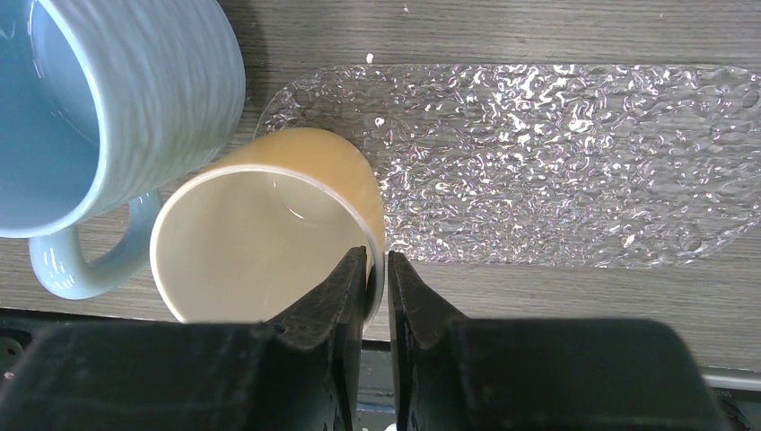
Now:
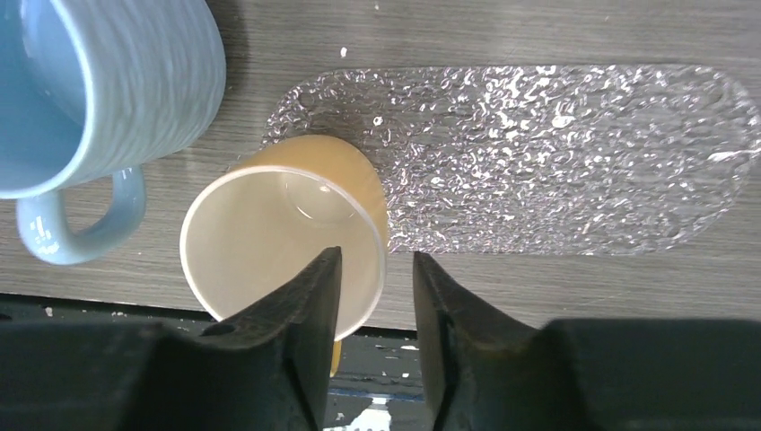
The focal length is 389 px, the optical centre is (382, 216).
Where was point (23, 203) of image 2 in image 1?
[36, 240]
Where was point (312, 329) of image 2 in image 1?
on the gripper
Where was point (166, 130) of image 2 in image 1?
[184, 153]
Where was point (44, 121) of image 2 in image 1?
[55, 143]
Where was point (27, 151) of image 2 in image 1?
[38, 178]
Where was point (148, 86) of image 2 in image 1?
[165, 110]
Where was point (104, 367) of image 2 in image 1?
on the gripper
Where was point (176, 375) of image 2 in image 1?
on the gripper
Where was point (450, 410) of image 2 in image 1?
on the gripper
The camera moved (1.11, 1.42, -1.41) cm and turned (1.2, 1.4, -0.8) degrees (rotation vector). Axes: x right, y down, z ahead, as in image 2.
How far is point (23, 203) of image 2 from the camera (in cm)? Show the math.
Same point in image 1: (36, 240)
Lens distortion: small
Without the rotation = (36, 240) rotated by (-1.2, -1.4, 0.8) degrees = (18, 244)
Parallax in y = 244 − 203 = 41 px
Pixels from centre = 244 − 216 = 28 px
Depth = (focal length × move down − pixels from centre × move ahead) ÷ parallax = (389 × 1.42 − 28 × (-1.41)) ÷ 41 = (552.38 − (-39.48)) ÷ 41 = 591.86 ÷ 41 = 14.4 cm
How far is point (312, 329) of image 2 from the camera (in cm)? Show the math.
Same point in image 1: it moves with the camera, so can't triangulate
Estimated depth ≈ 9.7 cm
